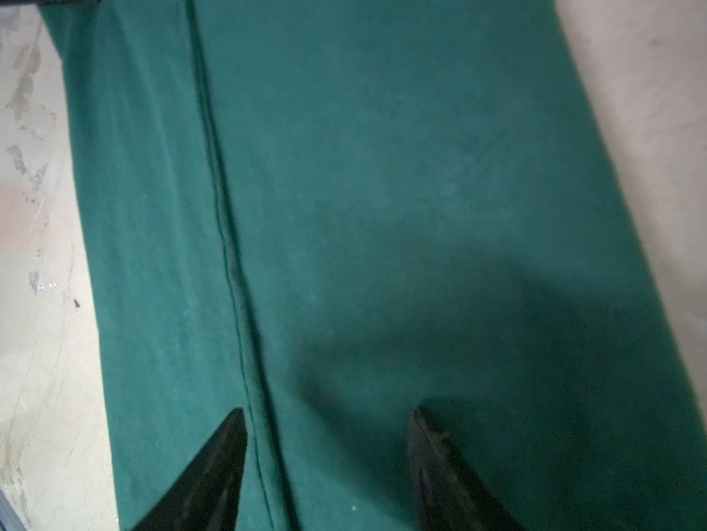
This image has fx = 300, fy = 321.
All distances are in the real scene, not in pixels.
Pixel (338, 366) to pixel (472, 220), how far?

It comes to 63 millimetres.

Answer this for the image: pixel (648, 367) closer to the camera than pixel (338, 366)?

Yes

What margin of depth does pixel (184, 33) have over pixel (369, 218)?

Something like 24 millimetres.

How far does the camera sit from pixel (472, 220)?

The depth is 91 millimetres.

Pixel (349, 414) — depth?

Around 107 millimetres.

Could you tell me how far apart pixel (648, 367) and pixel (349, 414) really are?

Looks like 82 millimetres.

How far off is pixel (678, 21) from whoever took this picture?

The camera is 76 millimetres from pixel (678, 21).

